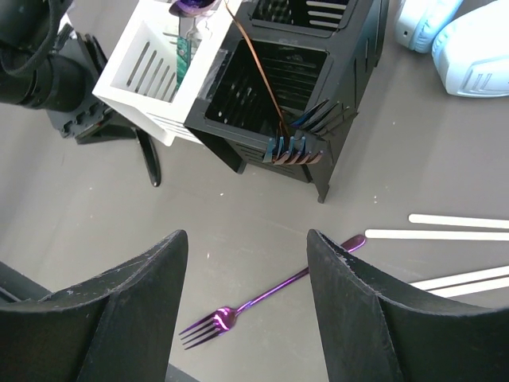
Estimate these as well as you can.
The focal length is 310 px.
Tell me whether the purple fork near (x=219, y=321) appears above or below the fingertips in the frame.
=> below
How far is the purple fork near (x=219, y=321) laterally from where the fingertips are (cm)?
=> 3.3 cm left
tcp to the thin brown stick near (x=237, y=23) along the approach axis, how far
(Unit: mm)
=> 177 mm
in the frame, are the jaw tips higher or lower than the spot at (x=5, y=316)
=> higher
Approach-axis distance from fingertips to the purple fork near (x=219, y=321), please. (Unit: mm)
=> 26 mm
